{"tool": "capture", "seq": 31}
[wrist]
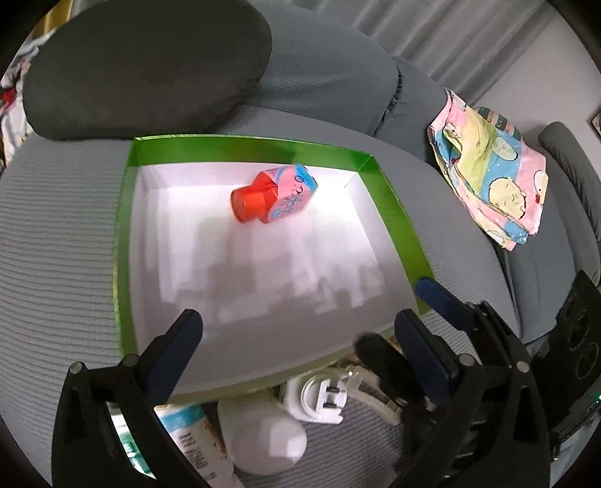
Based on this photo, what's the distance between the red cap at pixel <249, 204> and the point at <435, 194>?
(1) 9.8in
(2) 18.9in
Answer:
(2) 18.9in
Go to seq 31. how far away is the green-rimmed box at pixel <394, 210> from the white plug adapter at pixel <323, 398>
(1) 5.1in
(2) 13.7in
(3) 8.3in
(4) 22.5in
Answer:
(3) 8.3in
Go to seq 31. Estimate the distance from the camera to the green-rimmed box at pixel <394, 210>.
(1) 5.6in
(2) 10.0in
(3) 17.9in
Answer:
(2) 10.0in
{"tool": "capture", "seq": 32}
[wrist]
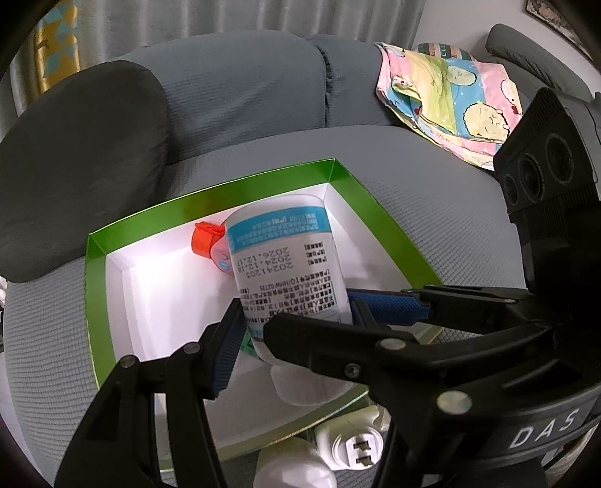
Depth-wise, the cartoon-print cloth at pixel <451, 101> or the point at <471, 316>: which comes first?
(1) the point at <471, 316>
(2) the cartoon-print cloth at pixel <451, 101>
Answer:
(1) the point at <471, 316>
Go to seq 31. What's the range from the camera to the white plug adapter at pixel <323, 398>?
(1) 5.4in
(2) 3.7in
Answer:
(1) 5.4in
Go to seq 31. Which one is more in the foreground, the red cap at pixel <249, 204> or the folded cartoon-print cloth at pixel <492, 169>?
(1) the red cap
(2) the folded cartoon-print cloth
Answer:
(1) the red cap
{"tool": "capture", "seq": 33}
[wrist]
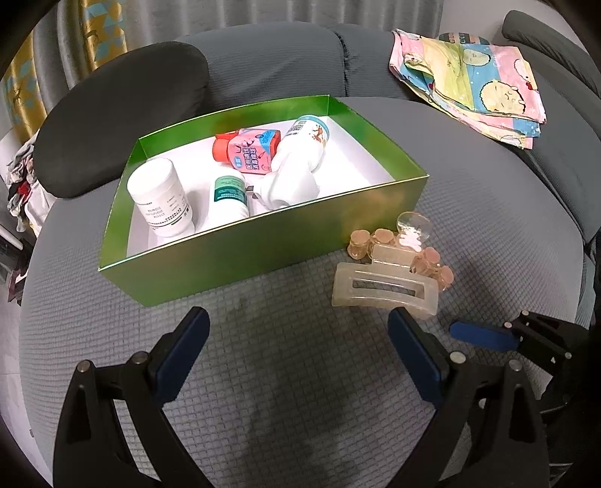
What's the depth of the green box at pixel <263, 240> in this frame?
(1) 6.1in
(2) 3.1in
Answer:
(1) 6.1in
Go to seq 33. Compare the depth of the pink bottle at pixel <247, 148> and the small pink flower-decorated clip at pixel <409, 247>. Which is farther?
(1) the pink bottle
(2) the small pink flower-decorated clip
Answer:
(1) the pink bottle
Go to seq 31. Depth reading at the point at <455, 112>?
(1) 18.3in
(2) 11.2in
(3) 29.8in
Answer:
(1) 18.3in
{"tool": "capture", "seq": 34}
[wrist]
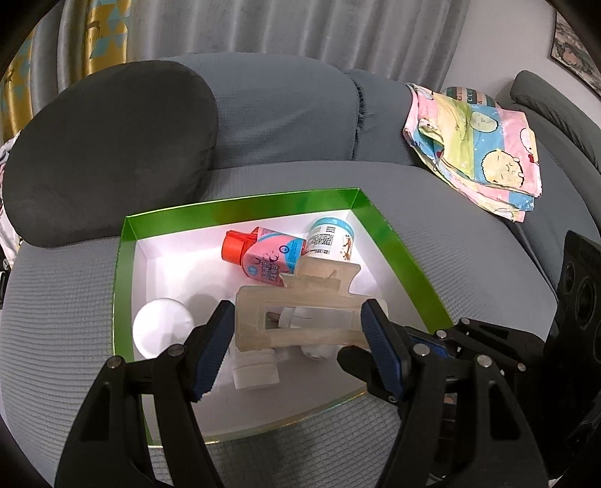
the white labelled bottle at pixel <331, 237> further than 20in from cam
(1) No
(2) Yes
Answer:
(1) No
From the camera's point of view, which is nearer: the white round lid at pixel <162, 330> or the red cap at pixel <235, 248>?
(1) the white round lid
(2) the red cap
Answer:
(1) the white round lid
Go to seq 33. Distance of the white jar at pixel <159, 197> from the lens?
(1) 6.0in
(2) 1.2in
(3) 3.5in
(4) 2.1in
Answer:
(1) 6.0in
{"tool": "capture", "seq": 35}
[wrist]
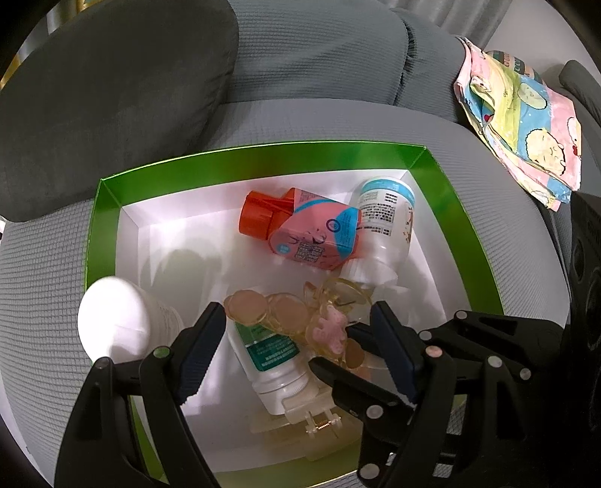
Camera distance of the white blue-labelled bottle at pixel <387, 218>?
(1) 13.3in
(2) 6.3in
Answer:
(2) 6.3in
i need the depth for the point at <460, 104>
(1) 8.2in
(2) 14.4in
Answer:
(2) 14.4in
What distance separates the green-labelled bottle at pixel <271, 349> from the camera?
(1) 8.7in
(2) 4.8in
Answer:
(2) 4.8in
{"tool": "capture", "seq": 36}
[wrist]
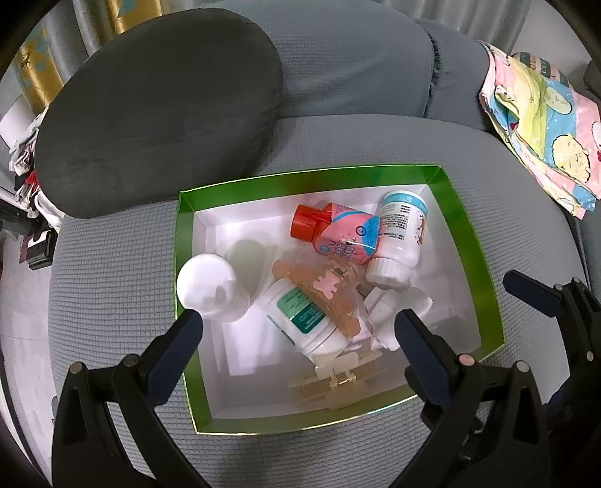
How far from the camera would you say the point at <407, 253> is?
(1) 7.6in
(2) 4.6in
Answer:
(1) 7.6in
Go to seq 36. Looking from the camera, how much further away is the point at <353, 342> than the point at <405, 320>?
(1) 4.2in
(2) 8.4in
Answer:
(1) 4.2in
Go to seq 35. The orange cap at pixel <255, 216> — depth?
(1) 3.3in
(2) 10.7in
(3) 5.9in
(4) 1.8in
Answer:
(3) 5.9in
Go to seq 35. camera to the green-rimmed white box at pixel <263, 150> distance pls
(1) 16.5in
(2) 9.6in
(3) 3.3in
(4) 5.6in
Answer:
(4) 5.6in
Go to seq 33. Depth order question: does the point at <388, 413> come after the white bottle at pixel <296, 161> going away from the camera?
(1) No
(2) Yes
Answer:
(1) No
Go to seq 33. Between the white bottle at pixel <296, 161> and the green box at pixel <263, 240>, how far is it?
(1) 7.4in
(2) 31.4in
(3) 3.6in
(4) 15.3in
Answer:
(3) 3.6in
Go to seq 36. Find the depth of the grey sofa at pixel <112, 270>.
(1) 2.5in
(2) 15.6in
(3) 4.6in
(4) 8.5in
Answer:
(4) 8.5in
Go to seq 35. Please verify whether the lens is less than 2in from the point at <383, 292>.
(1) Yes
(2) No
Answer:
(2) No
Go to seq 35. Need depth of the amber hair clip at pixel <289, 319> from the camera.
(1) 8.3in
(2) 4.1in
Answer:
(2) 4.1in
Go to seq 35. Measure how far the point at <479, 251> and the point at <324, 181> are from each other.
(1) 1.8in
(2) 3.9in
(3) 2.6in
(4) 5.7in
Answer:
(4) 5.7in
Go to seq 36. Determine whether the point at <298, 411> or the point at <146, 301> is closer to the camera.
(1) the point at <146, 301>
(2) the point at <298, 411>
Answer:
(2) the point at <298, 411>
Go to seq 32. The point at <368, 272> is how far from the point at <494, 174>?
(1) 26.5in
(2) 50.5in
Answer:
(1) 26.5in
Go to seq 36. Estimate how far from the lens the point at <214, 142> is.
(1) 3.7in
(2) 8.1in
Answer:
(2) 8.1in
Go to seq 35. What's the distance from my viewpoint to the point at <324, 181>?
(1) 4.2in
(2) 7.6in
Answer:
(2) 7.6in
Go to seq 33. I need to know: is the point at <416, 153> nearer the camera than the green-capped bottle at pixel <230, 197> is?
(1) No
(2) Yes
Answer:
(1) No
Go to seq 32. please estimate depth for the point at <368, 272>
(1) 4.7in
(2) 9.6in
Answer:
(2) 9.6in
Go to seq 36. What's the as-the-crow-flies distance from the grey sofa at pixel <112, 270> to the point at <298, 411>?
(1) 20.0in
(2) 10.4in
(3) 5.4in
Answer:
(2) 10.4in
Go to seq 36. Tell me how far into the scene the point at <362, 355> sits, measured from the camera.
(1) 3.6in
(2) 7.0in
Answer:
(2) 7.0in
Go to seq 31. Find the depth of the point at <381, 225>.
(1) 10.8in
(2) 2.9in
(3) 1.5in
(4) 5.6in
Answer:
(1) 10.8in
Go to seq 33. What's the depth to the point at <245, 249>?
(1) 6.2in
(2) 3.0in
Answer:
(1) 6.2in
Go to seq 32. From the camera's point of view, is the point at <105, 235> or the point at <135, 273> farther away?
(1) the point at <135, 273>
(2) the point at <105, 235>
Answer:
(1) the point at <135, 273>
